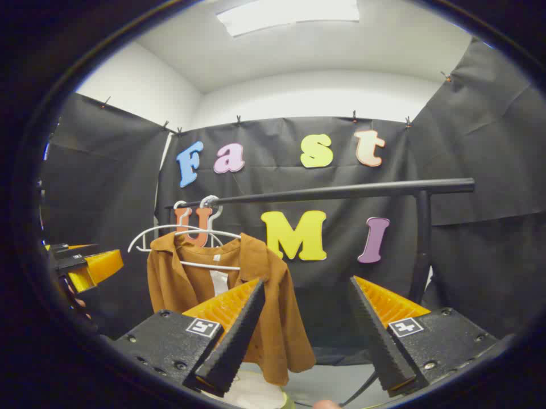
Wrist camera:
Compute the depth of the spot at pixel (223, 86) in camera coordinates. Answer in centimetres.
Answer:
Estimated at 162.1 centimetres.
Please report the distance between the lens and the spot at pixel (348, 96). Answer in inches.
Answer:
Depth: 46.0 inches.
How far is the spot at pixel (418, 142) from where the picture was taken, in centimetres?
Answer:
Somewhere near 82.3 centimetres.
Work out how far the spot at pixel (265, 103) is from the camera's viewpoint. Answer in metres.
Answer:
The depth is 1.383 metres.
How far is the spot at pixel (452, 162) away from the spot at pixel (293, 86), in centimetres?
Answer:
Close to 147.2 centimetres.
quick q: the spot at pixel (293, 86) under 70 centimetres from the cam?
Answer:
no
